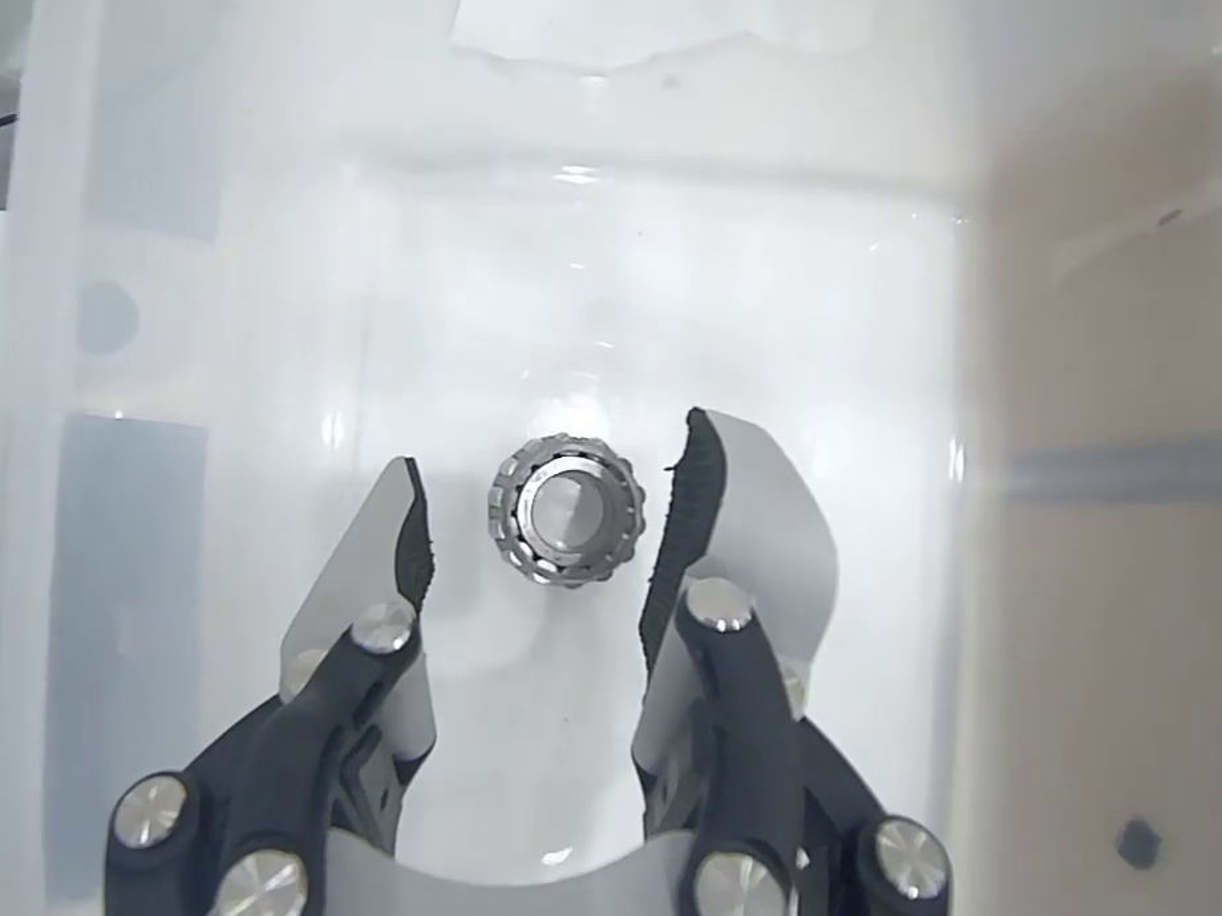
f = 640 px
the silver roller bearing at (566,506) span across: 36 millimetres
